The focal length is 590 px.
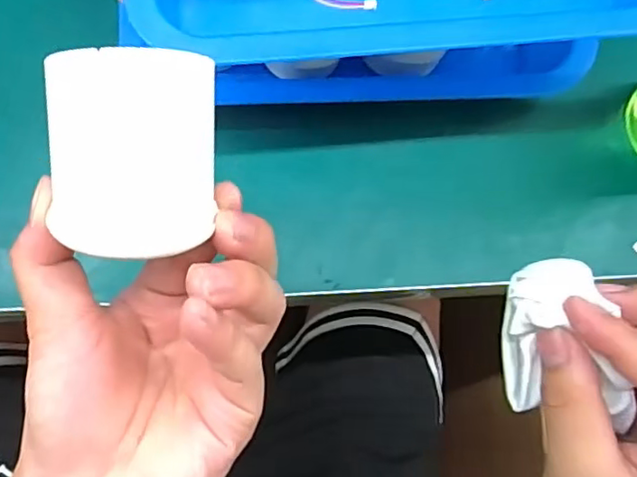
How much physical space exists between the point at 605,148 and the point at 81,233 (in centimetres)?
30.9

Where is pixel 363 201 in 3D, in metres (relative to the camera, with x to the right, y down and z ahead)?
(0.024, -0.021, 0.354)

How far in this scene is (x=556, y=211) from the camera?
1.188ft

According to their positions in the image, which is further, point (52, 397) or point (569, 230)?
point (569, 230)

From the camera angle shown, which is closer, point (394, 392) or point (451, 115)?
point (451, 115)

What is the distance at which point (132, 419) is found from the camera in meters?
0.21

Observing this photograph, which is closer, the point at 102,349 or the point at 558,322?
the point at 102,349

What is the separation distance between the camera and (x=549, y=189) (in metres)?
0.36

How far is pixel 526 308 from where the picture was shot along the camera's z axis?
25.4 cm

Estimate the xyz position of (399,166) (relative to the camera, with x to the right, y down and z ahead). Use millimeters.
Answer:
(46, -43, 362)

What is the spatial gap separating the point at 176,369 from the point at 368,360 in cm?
33.6

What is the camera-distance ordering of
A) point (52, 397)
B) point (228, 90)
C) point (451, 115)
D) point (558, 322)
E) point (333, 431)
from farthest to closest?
point (333, 431), point (451, 115), point (228, 90), point (558, 322), point (52, 397)

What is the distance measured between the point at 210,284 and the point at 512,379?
0.15 meters

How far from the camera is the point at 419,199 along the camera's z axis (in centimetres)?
36.0

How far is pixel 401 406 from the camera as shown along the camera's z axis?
52.9 centimetres

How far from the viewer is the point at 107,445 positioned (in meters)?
0.20

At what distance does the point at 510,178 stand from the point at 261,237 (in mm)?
210

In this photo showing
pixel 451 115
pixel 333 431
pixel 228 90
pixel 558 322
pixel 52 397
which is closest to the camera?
pixel 52 397

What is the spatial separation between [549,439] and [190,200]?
0.561 feet

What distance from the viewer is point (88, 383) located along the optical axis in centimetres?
19.4

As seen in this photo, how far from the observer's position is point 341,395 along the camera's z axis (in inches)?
20.99

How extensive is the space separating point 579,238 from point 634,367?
0.14m

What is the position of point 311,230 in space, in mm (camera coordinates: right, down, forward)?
(-6, -4, 338)
